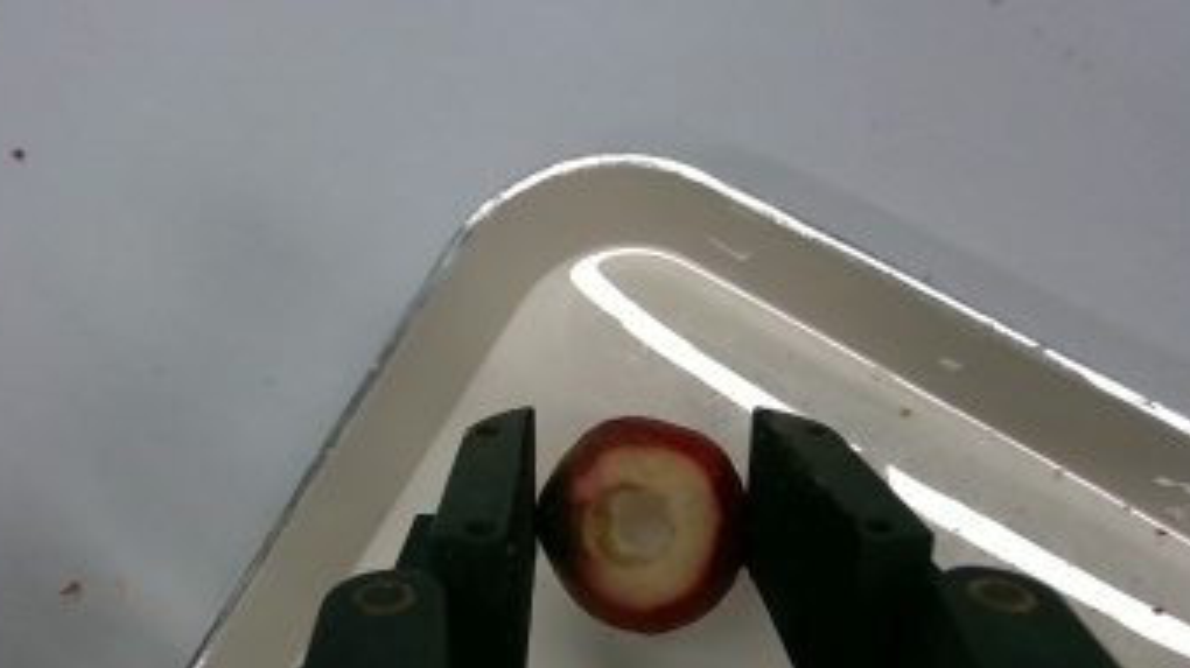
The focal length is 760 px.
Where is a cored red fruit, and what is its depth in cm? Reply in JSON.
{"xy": [642, 494], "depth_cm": 8.4}
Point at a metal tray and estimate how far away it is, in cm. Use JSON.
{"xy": [631, 295], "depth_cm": 12.9}
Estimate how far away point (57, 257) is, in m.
0.167
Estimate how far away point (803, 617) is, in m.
0.082
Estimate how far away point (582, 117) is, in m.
0.138
